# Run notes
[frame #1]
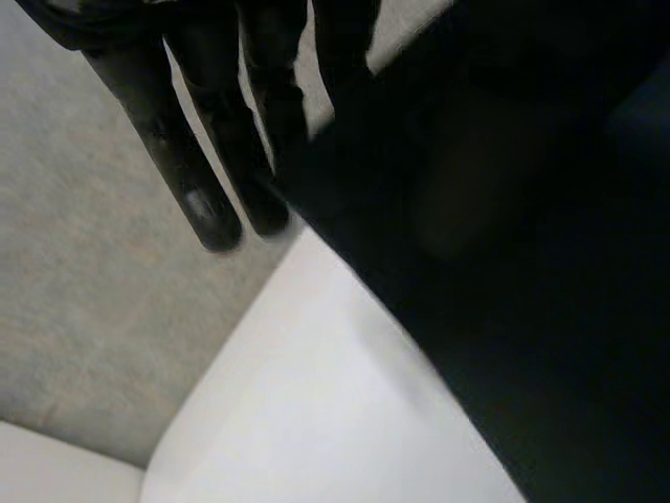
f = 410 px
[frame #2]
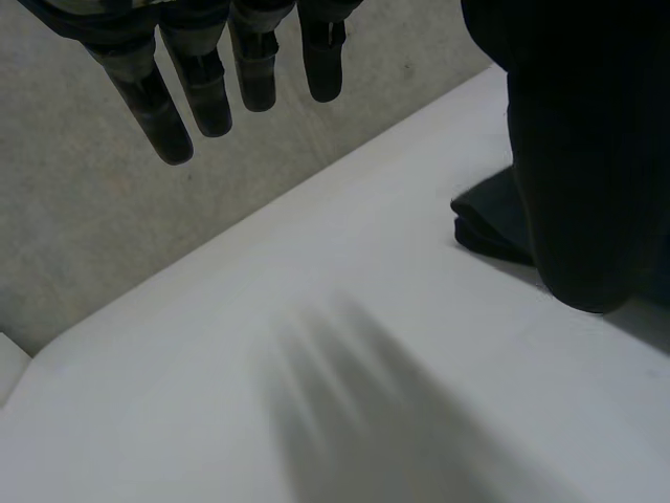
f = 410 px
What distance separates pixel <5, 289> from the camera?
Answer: The camera is 60.9 centimeters from pixel <5, 289>.
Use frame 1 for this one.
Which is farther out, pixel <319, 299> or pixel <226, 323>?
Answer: Pixel <226, 323> is more distant.
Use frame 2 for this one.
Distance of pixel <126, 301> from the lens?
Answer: 62.7 centimeters from the camera.
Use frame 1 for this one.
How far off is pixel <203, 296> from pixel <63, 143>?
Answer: Approximately 23.4 centimeters.
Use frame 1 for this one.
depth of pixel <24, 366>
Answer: Somewhere near 49.1 centimeters.
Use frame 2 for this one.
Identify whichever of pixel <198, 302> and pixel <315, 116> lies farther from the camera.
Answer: pixel <315, 116>
